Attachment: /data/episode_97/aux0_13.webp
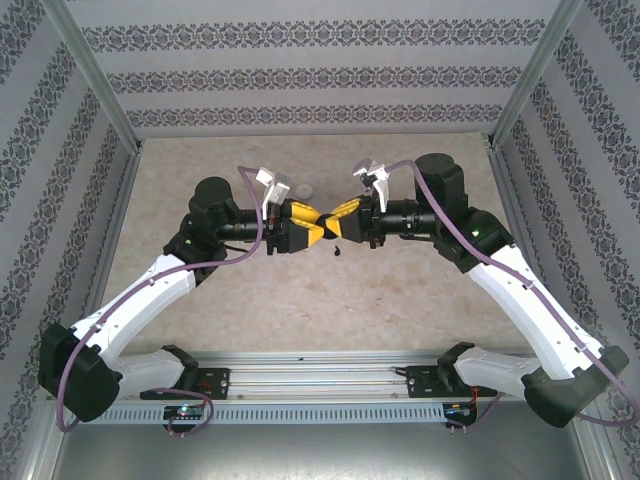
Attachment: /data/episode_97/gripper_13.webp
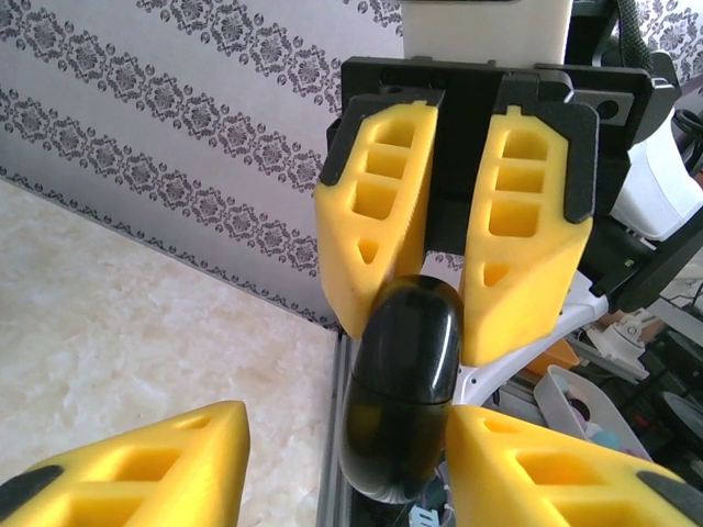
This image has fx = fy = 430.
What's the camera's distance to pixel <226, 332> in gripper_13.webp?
The depth is 24.0 inches.

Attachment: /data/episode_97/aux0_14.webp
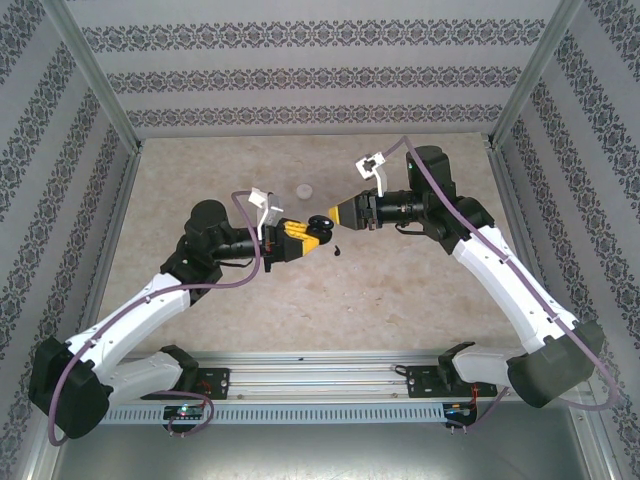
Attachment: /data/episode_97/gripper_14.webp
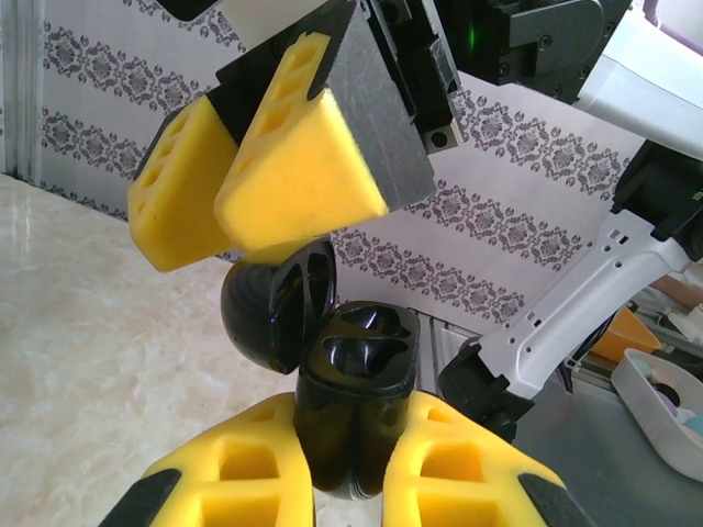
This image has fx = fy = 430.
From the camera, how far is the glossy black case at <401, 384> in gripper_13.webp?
3.0 inches, roughly.

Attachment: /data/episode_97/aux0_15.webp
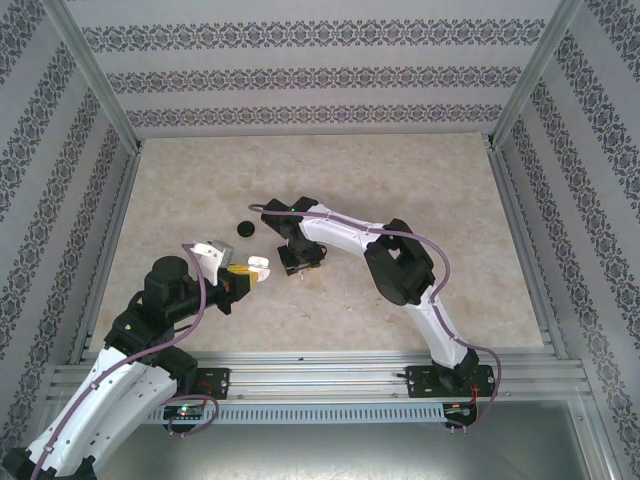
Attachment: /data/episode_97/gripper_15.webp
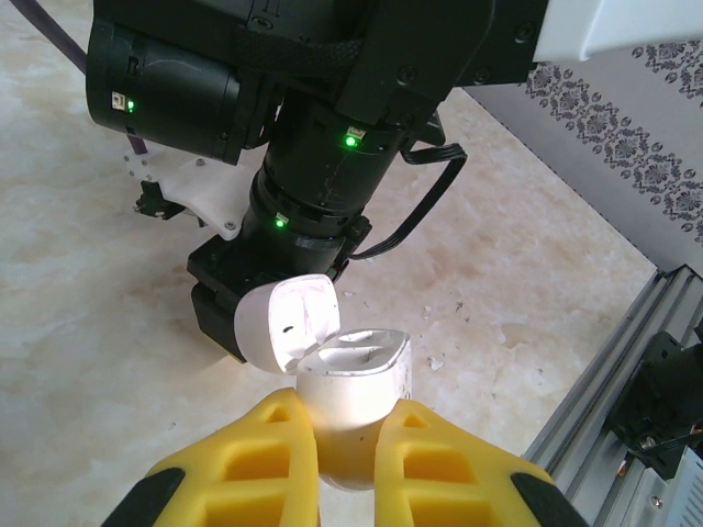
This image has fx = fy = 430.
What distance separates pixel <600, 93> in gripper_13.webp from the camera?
That's 5.2 inches.

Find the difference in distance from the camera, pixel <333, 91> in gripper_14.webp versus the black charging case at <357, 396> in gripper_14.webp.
Approximately 1.2 inches.

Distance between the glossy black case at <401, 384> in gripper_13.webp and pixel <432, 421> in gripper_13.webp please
0.4 inches

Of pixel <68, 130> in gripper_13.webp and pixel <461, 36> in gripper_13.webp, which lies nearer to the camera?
Going with pixel <461, 36> in gripper_13.webp.

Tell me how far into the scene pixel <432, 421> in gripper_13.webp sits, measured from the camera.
Roughly 3.1 inches from the viewpoint.

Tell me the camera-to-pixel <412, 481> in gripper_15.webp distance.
Close to 2.4 inches.

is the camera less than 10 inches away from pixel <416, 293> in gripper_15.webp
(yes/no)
no

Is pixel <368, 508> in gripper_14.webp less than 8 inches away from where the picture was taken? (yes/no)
no

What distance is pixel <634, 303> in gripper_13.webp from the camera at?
Somewhere near 16.1 inches.

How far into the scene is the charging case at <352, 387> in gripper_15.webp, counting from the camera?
The camera is 3.2 inches from the charging case at <352, 387> in gripper_15.webp.

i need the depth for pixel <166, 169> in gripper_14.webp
It's roughly 5.4 inches from the lens.

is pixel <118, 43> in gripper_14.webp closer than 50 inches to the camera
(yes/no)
yes

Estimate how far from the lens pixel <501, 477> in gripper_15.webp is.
That's 2.4 inches.

